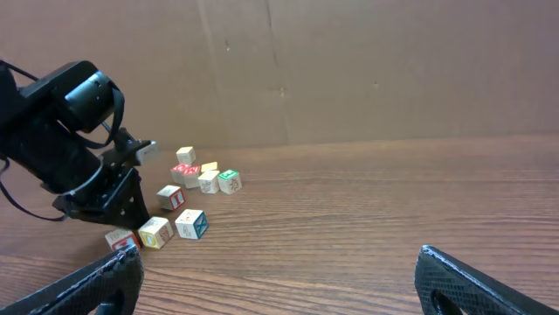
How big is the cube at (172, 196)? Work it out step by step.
Real size ≈ 4.1 cm
Edges: (159, 203), (181, 192)
Apparent size = sqrt((181 - 159)^2 + (203 - 192)^2) = 25 px
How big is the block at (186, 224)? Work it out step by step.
Real size ≈ 4.3 cm
Edges: (175, 224), (207, 224)
Apparent size = 207 - 175 = 32 px
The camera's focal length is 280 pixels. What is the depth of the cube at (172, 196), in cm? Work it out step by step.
Depth = focal length * real size / apparent size = 280 * 4.1 / 25 = 45.9 cm
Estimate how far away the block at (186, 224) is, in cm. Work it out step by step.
Depth = focal length * real size / apparent size = 280 * 4.3 / 32 = 37.6 cm
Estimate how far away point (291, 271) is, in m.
0.325
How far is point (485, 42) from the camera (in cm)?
47.7
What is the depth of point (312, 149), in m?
0.615
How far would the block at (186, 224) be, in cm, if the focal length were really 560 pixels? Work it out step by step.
Depth = focal length * real size / apparent size = 560 * 4.3 / 32 = 75.2 cm
